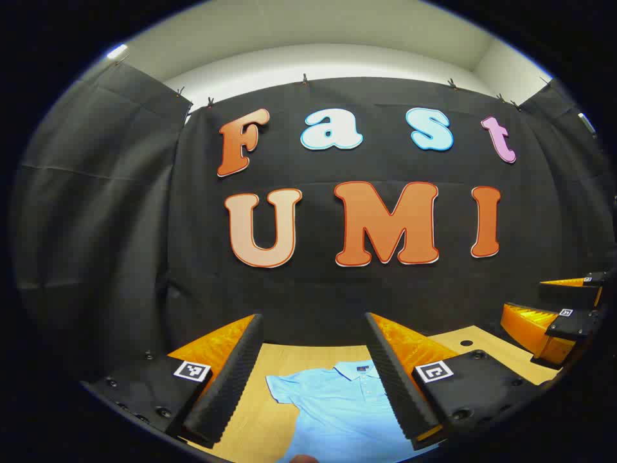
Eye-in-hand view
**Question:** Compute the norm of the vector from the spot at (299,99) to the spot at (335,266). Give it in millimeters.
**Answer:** 889 mm.

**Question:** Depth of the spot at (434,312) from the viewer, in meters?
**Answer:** 0.635 m.

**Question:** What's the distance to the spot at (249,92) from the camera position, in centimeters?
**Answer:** 87.9 cm.

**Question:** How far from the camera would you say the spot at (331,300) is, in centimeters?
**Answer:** 71.6 cm.

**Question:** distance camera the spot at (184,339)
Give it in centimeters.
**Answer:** 67.4 cm.

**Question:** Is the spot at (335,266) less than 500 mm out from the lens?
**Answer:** No.

